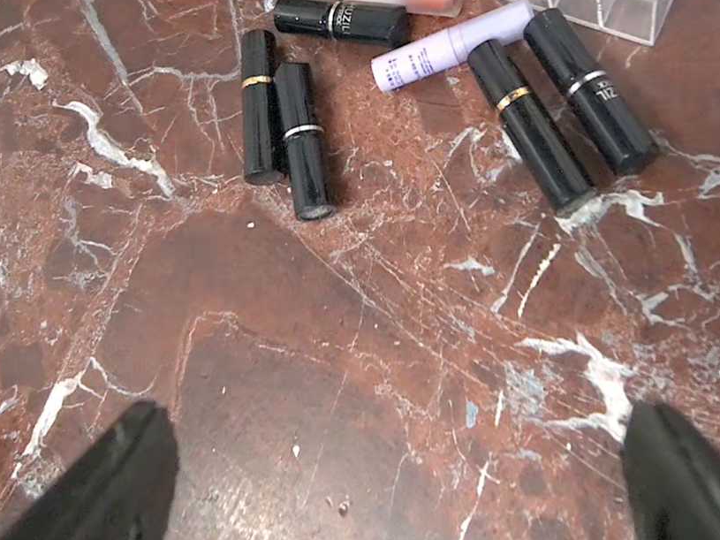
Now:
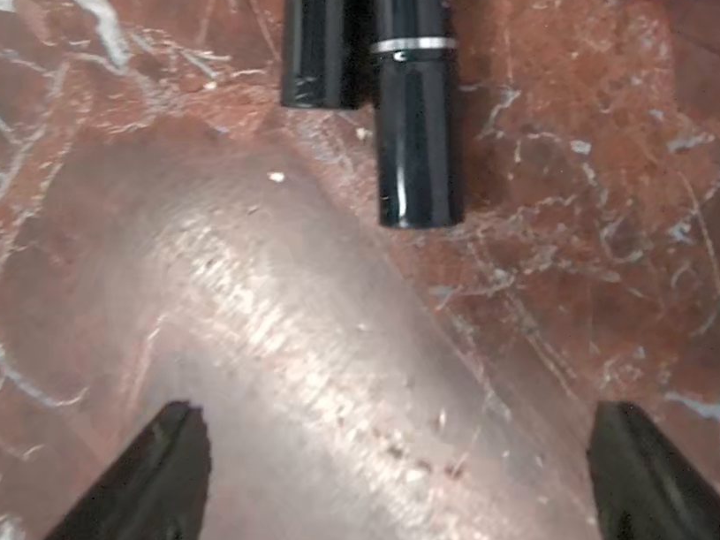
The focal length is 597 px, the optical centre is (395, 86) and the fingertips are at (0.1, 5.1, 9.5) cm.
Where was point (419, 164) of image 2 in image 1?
[308, 181]
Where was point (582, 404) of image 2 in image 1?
[408, 285]
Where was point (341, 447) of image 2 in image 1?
[293, 355]
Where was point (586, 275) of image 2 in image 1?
[399, 221]
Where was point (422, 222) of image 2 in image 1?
[311, 206]
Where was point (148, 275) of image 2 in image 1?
[188, 300]
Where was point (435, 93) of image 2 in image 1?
[312, 149]
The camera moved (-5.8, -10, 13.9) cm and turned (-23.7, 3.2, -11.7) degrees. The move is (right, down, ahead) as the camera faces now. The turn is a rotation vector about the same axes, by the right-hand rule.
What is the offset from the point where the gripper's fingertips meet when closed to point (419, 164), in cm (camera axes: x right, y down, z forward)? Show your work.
Same point in image 1: (308, 181)
Lens distortion: small
Corrected for the turn = (308, 181) rotated by (23.7, -3.2, 11.7) degrees = (278, -93)
Shift in y = -93 - 164 = -257 px
Pixels from centre = -93 - 86 = -179 px
Depth = (focal length × move down - pixels from centre × move ahead) / shift = (597 × (-10) - (-179) × 13.9) / (-257) = (-5970 - (-2488.1)) / (-257) = -3481.9 / (-257) = 13.5 cm
Right of the camera ≈ 0.5 cm
Down from the camera ≈ 1.6 cm
From the fingertips = (right, down, depth) - fingertips = (0.5, 1.6, 13.5) - (0.1, 5.1, 9.5) = (0.4, -3.5, 4.0) cm
Would closing now pinch that exact spot? no
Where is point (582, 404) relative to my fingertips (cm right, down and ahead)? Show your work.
Same point in image 1: (408, 285)
Lens distortion: small
Corrected for the turn = (408, 285) rotated by (23.7, -3.2, 11.7) degrees = (361, 28)
Shift in y = 28 - 404 = -376 px
Pixels from centre = 28 - 86 = -58 px
Depth = (focal length × move down - pixels from centre × move ahead) / shift = (597 × (-10) - (-58) × 13.9) / (-376) = (-5970 - (-806.2)) / (-376) = -5163.8 / (-376) = 13.7 cm
Right of the camera ≈ 4.3 cm
Down from the camera ≈ 6.8 cm
From the fingertips = (right, down, depth) - fingertips = (4.3, 6.8, 13.7) - (0.1, 5.1, 9.5) = (4.2, 1.7, 4.2) cm
Would closing now pinch that exact spot? no
